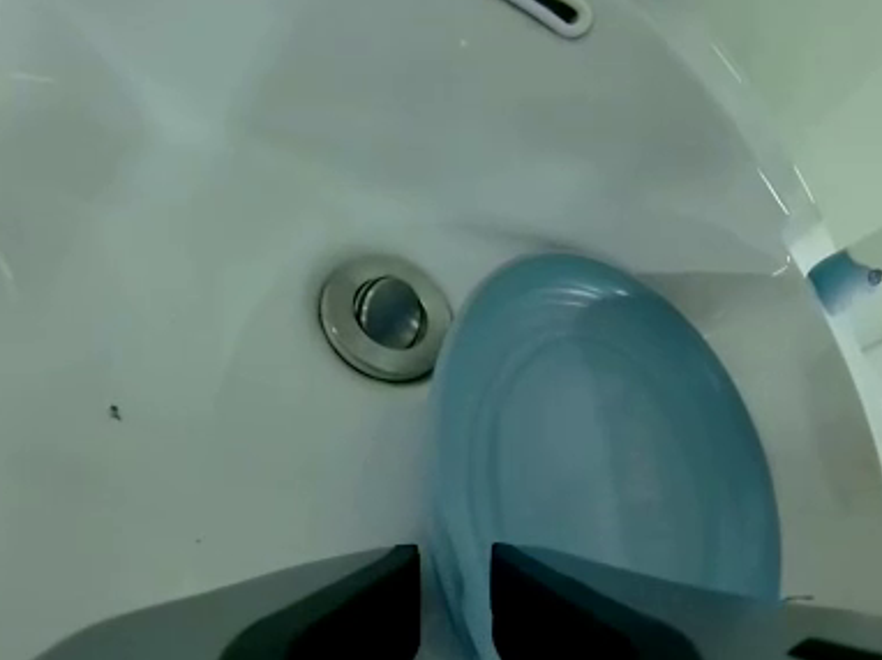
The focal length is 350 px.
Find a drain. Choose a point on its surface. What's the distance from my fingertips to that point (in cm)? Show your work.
Where the fingertips would meet: pixel (476, 533), depth ≈ 11.0 cm
Drain: pixel (386, 317), depth ≈ 14.6 cm
Ahead = object depth - fingertip depth = 14.6 - 11.0 = 3.6 cm
Right of the fingertips ≈ -3.6 cm
Down from the fingertips ≈ -7.7 cm
Distance = sqrt(ahead^2 + right^2 + down^2) = sqrt(3.6^2 + (-3.6)^2 + (-7.7)^2) = 9.2 cm
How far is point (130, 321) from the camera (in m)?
0.097
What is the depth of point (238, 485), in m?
0.103
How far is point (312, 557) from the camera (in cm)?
10.6
